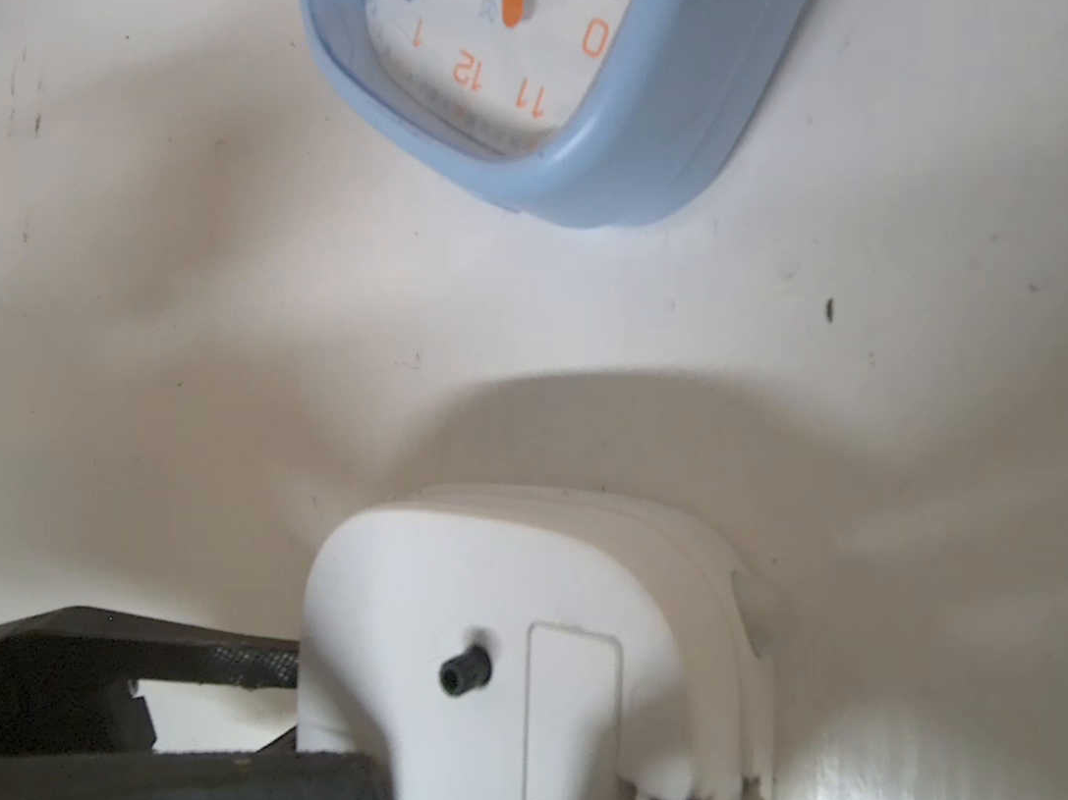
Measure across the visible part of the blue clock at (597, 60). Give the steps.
True span ≈ 8.9 cm
Opposite edges: (317, 60), (780, 60)
Span in pixels = 780 - 317 = 463 px
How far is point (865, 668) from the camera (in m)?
0.118
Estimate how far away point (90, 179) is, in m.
0.241
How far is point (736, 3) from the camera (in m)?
0.098
